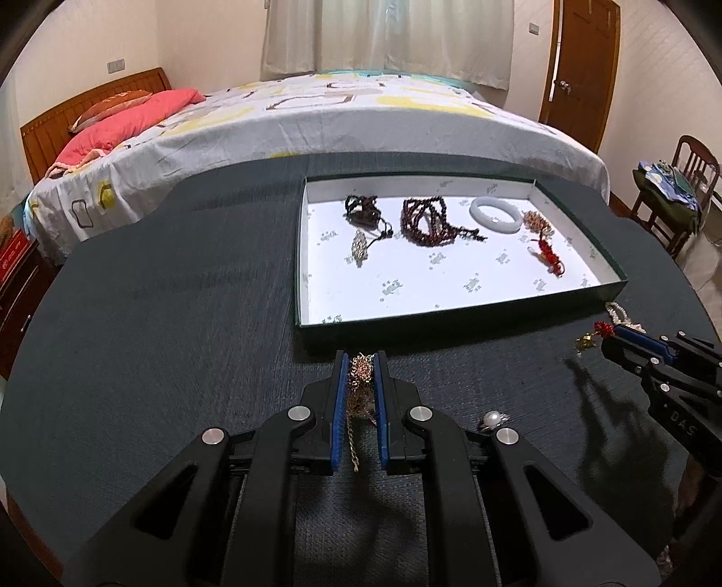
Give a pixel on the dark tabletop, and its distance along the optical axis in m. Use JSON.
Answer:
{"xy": [158, 339], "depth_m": 0.186}

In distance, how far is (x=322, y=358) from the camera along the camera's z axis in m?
0.18

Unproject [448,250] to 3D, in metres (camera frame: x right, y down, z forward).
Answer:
(0.084, -0.040, 0.259)

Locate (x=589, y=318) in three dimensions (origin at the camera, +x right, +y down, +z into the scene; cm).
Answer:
(22.1, 2.6, 20.2)

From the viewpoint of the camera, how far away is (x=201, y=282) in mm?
229

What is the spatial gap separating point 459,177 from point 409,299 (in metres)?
0.20

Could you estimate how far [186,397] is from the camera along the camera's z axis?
0.16 metres

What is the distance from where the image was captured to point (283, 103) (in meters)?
0.58

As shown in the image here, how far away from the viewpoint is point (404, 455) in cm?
6.3

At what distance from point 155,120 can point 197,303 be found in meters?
1.21

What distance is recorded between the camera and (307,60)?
1.29 meters

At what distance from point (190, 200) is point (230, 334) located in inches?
11.55

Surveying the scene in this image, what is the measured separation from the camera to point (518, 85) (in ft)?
4.45

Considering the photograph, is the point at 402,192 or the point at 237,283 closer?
the point at 237,283

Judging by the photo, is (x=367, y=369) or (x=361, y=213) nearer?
(x=367, y=369)

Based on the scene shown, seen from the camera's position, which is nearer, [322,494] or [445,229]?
[322,494]

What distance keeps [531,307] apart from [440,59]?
6.091ft

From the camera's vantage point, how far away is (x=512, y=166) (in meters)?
0.47
